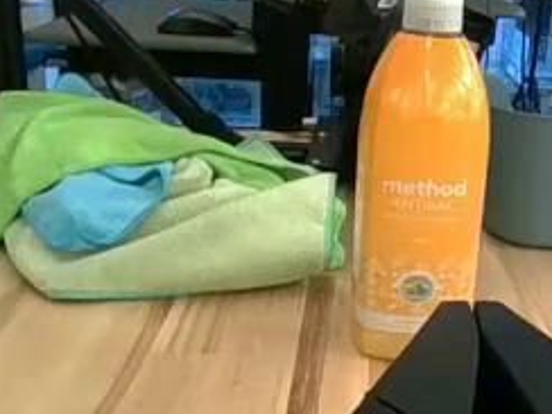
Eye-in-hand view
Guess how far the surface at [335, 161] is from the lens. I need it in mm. 751 millimeters
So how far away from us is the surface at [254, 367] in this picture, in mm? 441 millimeters
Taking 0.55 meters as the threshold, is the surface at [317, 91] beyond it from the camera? yes
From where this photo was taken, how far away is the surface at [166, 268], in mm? 519 millimeters
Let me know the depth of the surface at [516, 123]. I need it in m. 0.549 meters
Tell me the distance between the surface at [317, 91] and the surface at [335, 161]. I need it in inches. 19.0 inches
